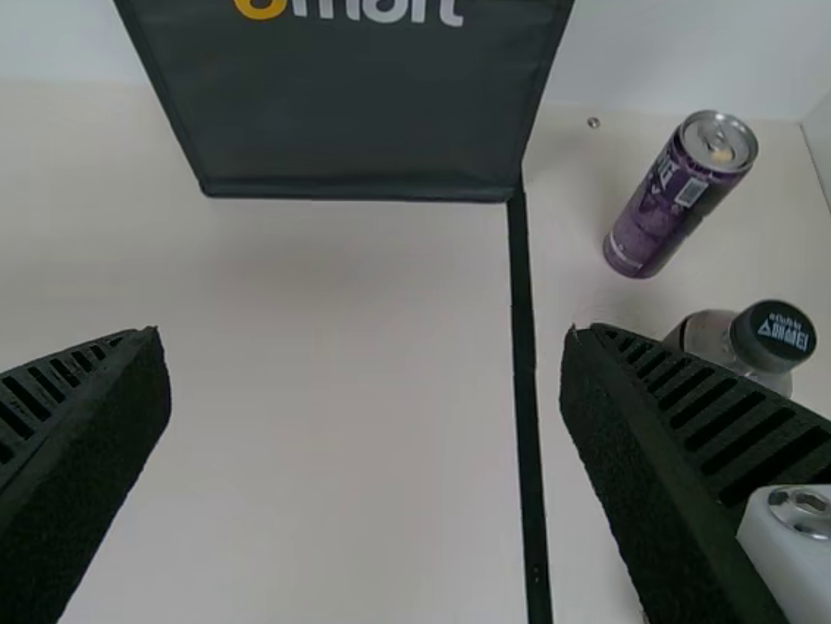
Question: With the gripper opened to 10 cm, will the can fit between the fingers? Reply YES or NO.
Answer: YES.

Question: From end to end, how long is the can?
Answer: Measured along its longest side, the can is about 15.7 cm.

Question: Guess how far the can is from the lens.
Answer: From the viewpoint of this photo, the can is 42.4 cm away.

